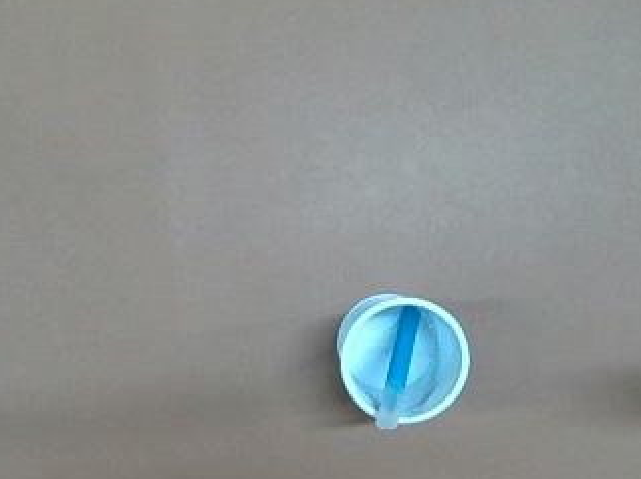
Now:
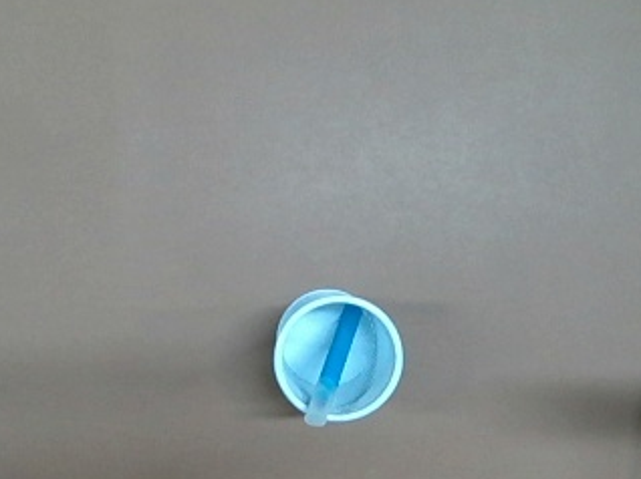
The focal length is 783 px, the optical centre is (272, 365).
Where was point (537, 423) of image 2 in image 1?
[606, 411]
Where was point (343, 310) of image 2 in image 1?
[402, 313]
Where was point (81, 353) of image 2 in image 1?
[145, 376]
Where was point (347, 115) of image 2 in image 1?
[390, 120]
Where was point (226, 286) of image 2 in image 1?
[283, 299]
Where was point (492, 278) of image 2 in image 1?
[549, 269]
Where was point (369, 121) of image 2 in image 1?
[413, 124]
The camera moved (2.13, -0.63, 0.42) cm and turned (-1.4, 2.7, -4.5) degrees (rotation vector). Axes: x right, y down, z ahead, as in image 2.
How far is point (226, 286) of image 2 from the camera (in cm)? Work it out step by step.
Same point in image 1: (283, 299)
Lens distortion: small
Without the rotation = (283, 299) rotated by (1.4, -2.7, 4.5) degrees = (252, 279)
Parallax in x = 252 - 226 = 26 px
Pixels from centre = 252 - 272 = -20 px
Depth = (focal length * move right - pixels from centre * move ahead) / parallax = (783 * 2.13 - (-20) * 0.42) / 26 = (1667.79 - (-8.4)) / 26 = 1676.19 / 26 = 64.5 cm
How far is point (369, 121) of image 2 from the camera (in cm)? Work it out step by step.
Same point in image 1: (413, 124)
Lens distortion: small
Without the rotation = (413, 124) rotated by (1.4, -2.7, 4.5) degrees = (395, 115)
Parallax in x = 395 - 369 = 26 px
Pixels from centre = 395 - 272 = 123 px
Depth = (focal length * move right - pixels from centre * move ahead) / parallax = (783 * 2.13 - 123 * 0.42) / 26 = (1667.79 - 51.66) / 26 = 1616.13 / 26 = 62.2 cm
